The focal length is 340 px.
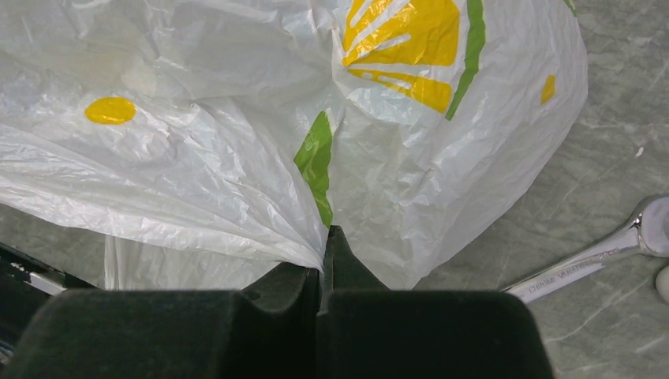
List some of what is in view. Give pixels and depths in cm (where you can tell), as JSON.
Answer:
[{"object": "metal wrench", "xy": [584, 260], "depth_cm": 25.8}, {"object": "plastic bag", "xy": [237, 158]}]

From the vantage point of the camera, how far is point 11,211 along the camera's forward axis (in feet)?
0.87

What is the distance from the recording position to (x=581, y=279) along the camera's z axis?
0.865 feet

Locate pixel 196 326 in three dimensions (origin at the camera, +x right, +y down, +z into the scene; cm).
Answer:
(-1.3, 1.3, 3.1)

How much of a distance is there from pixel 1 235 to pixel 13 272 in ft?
0.10

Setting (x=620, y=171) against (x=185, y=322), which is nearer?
(x=185, y=322)

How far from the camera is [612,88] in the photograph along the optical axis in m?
0.26

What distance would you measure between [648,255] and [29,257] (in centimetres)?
48.1

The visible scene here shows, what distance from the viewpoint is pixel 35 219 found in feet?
0.87

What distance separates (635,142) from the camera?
0.26 m

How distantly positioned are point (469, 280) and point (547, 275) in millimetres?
58

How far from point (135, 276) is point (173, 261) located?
3.3 centimetres

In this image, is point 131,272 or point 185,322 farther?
point 131,272

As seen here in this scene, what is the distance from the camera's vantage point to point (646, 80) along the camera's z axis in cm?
25.8

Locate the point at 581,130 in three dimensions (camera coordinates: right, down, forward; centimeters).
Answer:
(18.4, -4.4, 26.0)

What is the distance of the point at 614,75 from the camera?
0.848 ft

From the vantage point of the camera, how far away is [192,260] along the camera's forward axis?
0.877 feet

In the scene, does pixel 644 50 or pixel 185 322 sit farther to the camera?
pixel 644 50
